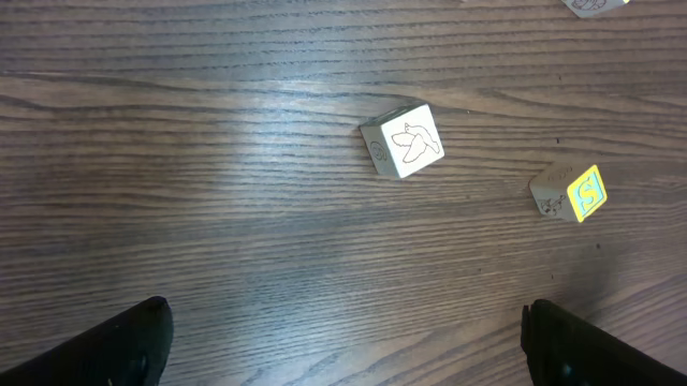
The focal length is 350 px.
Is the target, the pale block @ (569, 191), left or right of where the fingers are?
Right.

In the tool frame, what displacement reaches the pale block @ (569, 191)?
Right 14.5 centimetres; down 2.4 centimetres; forward 13.0 centimetres.

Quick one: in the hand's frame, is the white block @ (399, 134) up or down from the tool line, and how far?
Up 2.1 centimetres.

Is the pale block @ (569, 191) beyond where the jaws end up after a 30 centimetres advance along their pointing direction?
No.

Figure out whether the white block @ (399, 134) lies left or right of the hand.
Right.

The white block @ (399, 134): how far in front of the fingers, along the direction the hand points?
10.2 centimetres.

